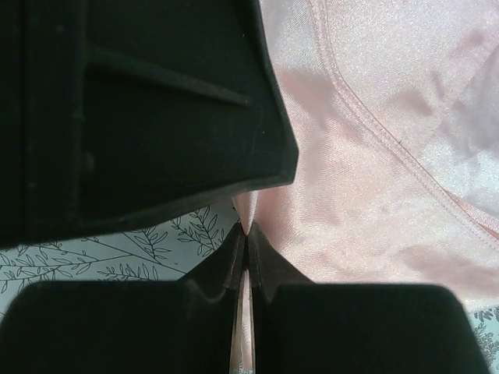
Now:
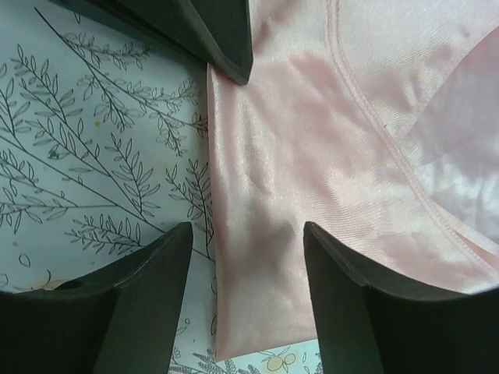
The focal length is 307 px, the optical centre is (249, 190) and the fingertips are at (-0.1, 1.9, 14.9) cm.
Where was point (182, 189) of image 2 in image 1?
[189, 232]
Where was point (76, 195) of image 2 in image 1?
[95, 251]
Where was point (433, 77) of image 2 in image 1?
[460, 70]
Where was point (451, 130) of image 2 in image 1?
[491, 123]
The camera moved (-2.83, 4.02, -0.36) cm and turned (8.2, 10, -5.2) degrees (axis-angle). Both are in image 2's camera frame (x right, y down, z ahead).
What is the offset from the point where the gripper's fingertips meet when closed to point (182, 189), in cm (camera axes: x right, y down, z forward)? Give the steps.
In image 1: (189, 232)
Lens distortion: small
Without the rotation = (189, 232) rotated by (-8.2, -10, 5.2) degrees = (122, 273)
Shift in y = 273 − 189 = 84 px
Pixels from centre = 273 − 190 = 83 px
Depth = (focal length × move down − pixels from centre × move ahead) ÷ shift = (307 × 4.02 − 83 × (-0.36)) ÷ 84 = (1234.14 − (-29.88)) ÷ 84 = 1264.02 ÷ 84 = 15.0 cm
Right of the camera = (x − centre x) × depth ÷ focal length = (182 − 249) × 15.0 ÷ 307 = -3.3 cm
Down from the camera = (y − centre y) × depth ÷ focal length = (189 − 190) × 15.0 ÷ 307 = 0.0 cm
Offset = (right, down, depth) − fingertips = (-3.3, 0.0, 15.0) − (-0.1, 1.9, 14.9) = (-3.2, -1.9, 0.1) cm
If I closed now, would that point be between the fingertips? no
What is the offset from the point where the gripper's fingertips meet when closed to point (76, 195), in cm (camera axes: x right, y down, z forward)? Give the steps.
In image 1: (95, 251)
Lens distortion: small
Without the rotation = (95, 251) rotated by (-8.2, -10, 5.2) degrees = (4, 289)
Shift in y = 289 − 195 = 94 px
Pixels from centre = 289 − 190 = 99 px
Depth = (focal length × move down − pixels from centre × move ahead) ÷ shift = (307 × 4.02 − 99 × (-0.36)) ÷ 94 = (1234.14 − (-35.64)) ÷ 94 = 1269.78 ÷ 94 = 13.5 cm
Right of the camera = (x − centre x) × depth ÷ focal length = (76 − 249) × 13.5 ÷ 307 = -7.6 cm
Down from the camera = (y − centre y) × depth ÷ focal length = (195 − 190) × 13.5 ÷ 307 = 0.2 cm
Offset = (right, down, depth) − fingertips = (-7.6, 0.2, 13.5) − (-0.1, 1.9, 14.9) = (-7.5, -1.7, -1.4) cm
If I closed now, would that point be between the fingertips? no
